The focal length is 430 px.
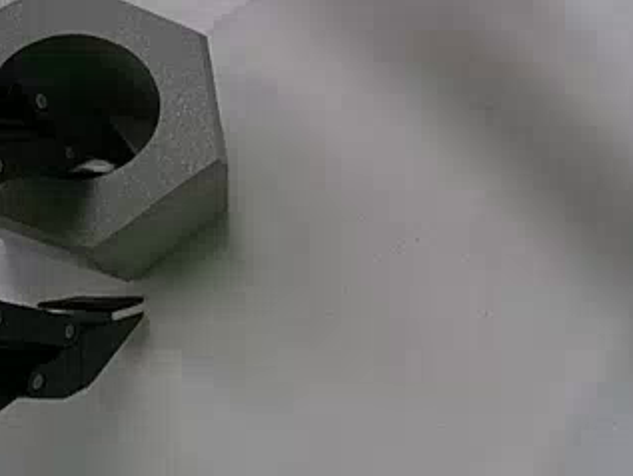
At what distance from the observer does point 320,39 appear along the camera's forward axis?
0.764ft

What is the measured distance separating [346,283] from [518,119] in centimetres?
14.0

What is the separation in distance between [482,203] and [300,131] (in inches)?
3.98

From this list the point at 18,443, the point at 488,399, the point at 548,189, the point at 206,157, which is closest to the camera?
the point at 206,157

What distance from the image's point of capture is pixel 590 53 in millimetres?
265

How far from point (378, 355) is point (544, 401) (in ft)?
0.28

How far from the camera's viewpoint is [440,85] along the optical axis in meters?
0.24

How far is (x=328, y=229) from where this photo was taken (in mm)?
206

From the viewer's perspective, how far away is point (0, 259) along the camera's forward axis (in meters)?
0.18

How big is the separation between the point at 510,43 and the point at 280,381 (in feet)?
0.76

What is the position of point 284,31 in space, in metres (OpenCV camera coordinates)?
(-0.017, -0.110, 0.230)

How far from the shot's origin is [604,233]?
232 mm

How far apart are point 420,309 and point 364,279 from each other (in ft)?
0.10

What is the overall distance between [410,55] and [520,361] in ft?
0.56

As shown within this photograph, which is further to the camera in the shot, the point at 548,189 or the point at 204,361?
the point at 548,189

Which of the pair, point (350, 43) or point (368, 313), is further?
point (350, 43)

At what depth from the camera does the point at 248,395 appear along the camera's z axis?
18.0cm

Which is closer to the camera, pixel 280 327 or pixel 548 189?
pixel 280 327

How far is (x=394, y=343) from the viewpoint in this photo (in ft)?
0.65

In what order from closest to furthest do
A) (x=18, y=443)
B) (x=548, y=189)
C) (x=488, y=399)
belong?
(x=18, y=443), (x=488, y=399), (x=548, y=189)

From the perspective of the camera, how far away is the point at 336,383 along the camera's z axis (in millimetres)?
187

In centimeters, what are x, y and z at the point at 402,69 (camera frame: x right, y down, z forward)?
(4.7, -9.3, 23.8)

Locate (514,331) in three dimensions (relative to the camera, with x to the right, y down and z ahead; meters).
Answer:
(0.096, 0.045, 0.208)
